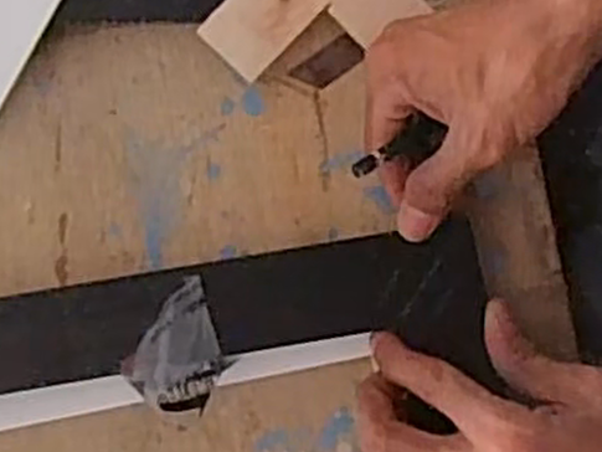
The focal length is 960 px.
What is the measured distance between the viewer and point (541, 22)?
394 mm

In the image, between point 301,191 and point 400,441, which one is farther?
point 301,191

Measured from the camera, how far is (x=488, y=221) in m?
0.481

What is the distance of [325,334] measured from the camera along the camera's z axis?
1.525 ft

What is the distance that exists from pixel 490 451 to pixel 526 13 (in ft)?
0.594

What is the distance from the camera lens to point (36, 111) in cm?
48.5

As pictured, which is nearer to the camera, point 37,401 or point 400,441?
point 400,441

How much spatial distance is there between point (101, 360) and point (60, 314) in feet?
0.095

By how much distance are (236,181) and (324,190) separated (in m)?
0.045

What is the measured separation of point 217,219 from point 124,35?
10.5cm

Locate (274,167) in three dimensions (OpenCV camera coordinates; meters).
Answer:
(-0.013, -0.030, 0.486)

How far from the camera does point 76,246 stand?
1.590 feet

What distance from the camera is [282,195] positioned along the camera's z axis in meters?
0.486

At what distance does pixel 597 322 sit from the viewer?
0.468 m

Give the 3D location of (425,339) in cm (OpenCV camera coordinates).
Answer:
(5.9, 5.3, 46.3)

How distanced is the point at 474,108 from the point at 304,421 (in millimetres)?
178

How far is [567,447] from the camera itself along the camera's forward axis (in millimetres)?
399

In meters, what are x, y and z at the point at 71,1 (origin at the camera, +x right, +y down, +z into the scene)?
(-0.116, -0.113, 0.476)

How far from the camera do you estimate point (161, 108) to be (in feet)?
1.593

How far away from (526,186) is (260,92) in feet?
0.472
